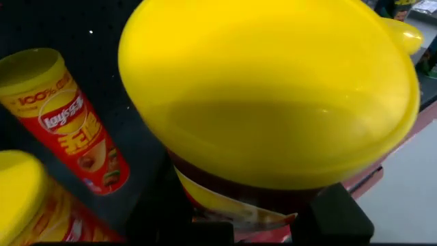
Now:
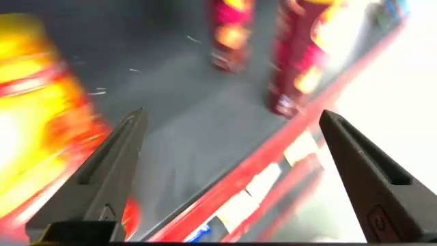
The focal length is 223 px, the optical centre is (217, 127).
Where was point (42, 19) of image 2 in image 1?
[69, 53]
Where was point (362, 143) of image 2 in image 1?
on the gripper
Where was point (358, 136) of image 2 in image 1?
on the gripper
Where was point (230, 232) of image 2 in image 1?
out of view
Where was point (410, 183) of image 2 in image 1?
on the gripper
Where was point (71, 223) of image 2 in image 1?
on the gripper
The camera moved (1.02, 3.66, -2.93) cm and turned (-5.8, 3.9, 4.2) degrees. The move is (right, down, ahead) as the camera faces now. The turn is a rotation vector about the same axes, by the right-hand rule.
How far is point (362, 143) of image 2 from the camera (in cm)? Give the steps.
In image 1: it moves with the camera, so can't triangulate
Depth by eye ≈ 9.7 cm
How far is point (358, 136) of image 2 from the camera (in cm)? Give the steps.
In image 1: it moves with the camera, so can't triangulate
Depth by eye ≈ 10.0 cm
